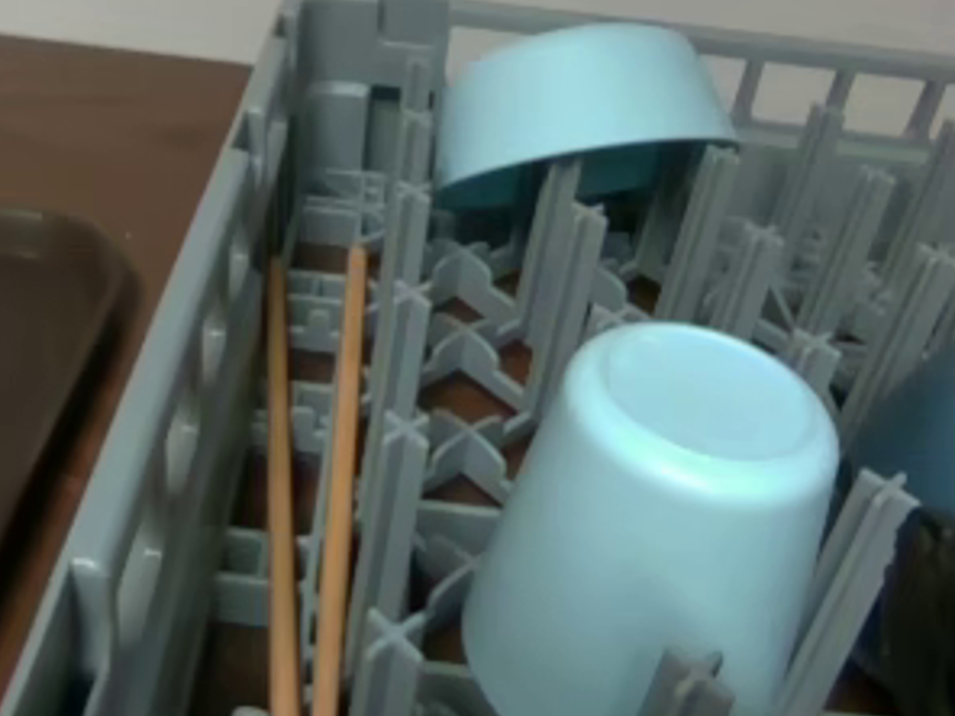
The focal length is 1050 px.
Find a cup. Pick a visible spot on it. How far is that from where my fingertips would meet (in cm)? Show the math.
Where the fingertips would meet: pixel (339, 608), depth ≈ 9.5 cm
Cup: pixel (650, 556), depth ≈ 20.5 cm
Ahead = object depth - fingertip depth = 20.5 - 9.5 = 11.0 cm
Right of the fingertips ≈ 6.1 cm
Down from the fingertips ≈ 3.1 cm
Straight-line distance = √(ahead² + right² + down²) = √(11.0² + 6.1² + 3.1²) = 13.0 cm
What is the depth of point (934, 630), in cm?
8.7
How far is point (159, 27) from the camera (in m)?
0.62
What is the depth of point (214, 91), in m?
0.59
